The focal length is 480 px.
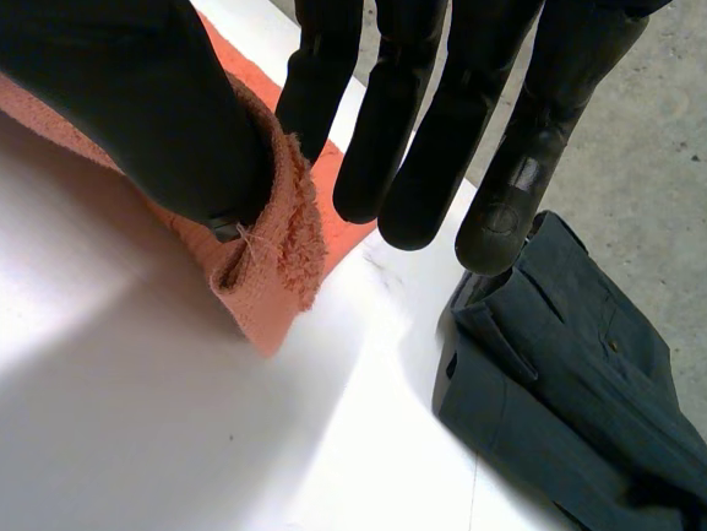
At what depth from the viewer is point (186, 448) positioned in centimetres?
17.5

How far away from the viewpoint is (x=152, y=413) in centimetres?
17.5

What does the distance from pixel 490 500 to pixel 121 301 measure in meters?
0.213

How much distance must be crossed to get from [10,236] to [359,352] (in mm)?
176

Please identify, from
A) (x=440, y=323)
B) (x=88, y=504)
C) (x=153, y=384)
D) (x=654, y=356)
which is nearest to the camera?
(x=88, y=504)

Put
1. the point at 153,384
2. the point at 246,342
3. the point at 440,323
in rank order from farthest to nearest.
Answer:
1. the point at 440,323
2. the point at 246,342
3. the point at 153,384

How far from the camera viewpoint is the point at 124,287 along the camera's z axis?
0.664 ft

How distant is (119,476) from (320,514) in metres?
0.079

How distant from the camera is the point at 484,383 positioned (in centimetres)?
27.6

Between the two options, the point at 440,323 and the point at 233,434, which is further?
the point at 440,323

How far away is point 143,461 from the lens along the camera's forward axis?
162 millimetres

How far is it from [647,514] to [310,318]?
0.209 metres

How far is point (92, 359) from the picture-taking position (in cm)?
17.3

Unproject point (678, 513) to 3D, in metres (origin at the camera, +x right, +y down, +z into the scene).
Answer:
(0.181, 0.138, 0.274)

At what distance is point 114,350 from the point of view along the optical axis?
18.2cm

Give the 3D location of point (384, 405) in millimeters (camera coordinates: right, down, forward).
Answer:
(16, 74, 258)

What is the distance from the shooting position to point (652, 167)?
0.622m

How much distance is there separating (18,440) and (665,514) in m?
0.311

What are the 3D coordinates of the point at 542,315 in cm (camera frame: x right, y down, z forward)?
(11.3, 3.0, 29.4)

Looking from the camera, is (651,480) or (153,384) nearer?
(153,384)

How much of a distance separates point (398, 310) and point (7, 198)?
0.228 m

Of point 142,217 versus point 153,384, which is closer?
point 153,384

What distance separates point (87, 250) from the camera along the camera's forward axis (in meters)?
0.202
